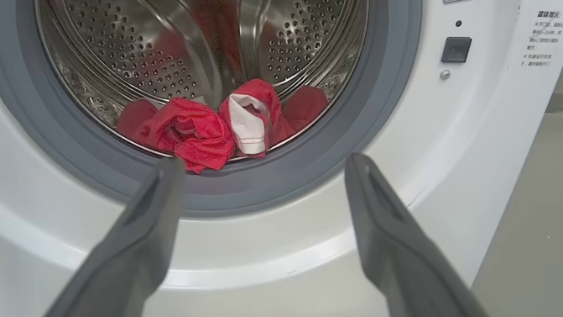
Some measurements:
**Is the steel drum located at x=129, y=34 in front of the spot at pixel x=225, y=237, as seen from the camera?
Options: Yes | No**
No

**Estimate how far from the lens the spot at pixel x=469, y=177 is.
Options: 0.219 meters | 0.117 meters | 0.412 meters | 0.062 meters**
0.412 meters

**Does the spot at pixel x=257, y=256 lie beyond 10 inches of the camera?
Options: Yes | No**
Yes

